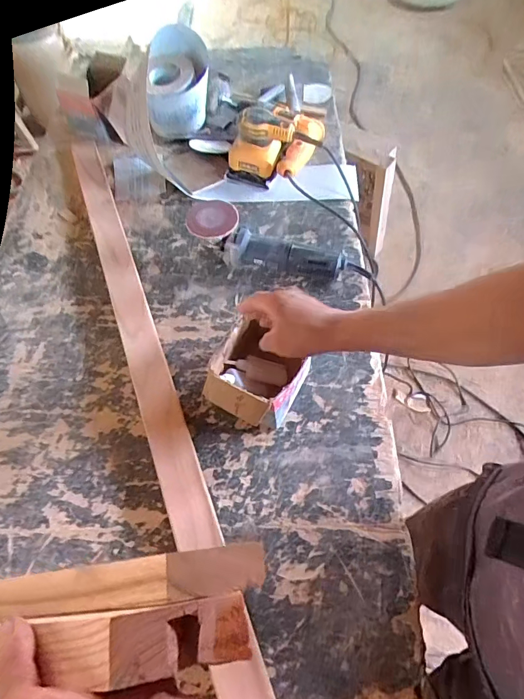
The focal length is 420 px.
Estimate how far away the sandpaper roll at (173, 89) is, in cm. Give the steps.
Edges: (180, 23), (173, 140)
True span ~ 25.5 cm
Apparent span = sqrt((180 - 173)**2 + (140 - 23)**2) = 117 px
Depth = focal length * true span / apparent span = 420 * 25.5 / 117 = 91.5 cm
